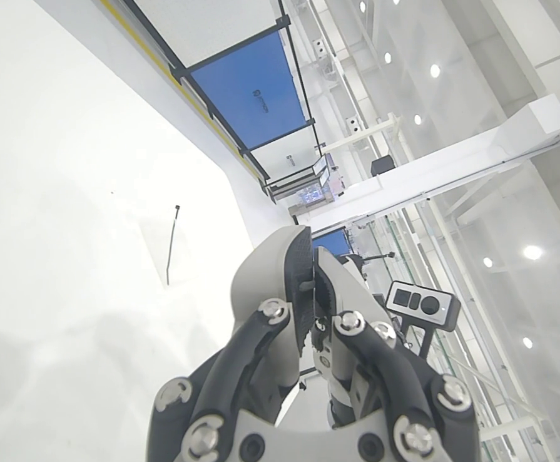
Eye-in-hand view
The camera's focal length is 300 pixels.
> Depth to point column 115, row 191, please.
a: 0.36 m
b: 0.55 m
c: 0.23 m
a
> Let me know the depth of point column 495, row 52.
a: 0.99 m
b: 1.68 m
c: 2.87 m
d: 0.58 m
c
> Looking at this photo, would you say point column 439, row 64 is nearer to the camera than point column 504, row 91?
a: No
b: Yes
a
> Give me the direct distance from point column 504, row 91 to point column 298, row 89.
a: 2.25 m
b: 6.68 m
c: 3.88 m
a
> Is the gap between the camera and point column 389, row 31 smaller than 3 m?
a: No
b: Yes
a
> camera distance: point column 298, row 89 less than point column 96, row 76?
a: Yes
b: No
b
